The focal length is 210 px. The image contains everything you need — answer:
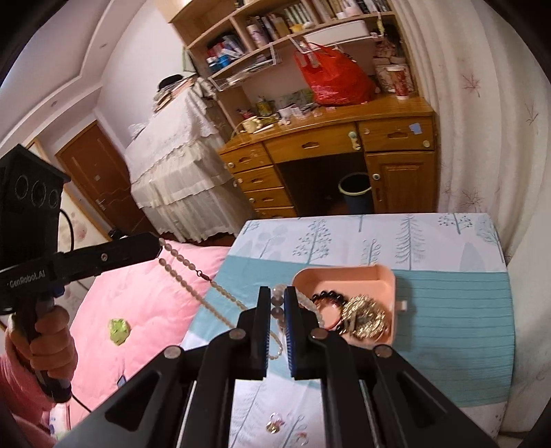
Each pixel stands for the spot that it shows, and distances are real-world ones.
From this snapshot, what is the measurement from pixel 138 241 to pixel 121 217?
3.447m

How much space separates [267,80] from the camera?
1173 mm

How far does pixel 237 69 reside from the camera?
0.985m

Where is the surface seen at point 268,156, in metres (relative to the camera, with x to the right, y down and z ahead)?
(-0.040, -0.433, 1.079)

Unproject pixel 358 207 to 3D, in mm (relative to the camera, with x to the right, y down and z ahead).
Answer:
(497, -182, 1199)

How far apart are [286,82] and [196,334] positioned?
4.873 ft

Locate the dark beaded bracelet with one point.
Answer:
(327, 297)

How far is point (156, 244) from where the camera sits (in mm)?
123

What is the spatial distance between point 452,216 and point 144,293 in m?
1.193

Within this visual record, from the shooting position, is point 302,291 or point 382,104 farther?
point 382,104

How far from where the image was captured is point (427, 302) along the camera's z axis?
0.264 m

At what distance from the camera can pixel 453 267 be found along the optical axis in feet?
0.889

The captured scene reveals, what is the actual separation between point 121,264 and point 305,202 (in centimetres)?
134.2

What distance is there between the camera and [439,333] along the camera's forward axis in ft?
0.725

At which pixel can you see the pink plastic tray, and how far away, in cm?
(387, 275), 30.3 cm

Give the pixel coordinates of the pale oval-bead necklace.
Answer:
(191,266)

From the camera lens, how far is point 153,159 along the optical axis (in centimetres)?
152.9

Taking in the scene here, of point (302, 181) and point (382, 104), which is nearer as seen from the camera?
point (382, 104)

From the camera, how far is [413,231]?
0.362 m

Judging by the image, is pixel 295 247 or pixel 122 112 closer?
pixel 295 247
